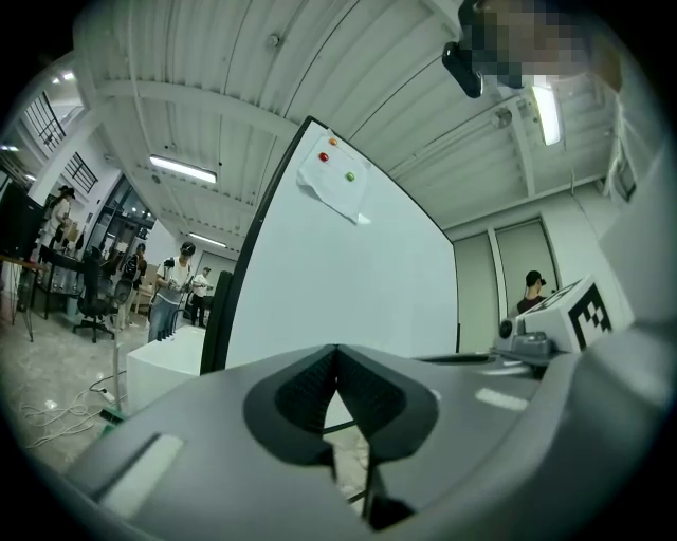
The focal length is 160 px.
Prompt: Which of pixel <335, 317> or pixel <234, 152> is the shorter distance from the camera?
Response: pixel <335, 317>

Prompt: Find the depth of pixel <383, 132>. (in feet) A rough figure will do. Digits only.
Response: 4

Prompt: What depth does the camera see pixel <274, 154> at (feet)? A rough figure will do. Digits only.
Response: 5

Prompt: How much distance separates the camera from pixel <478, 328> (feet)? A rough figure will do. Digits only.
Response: 5

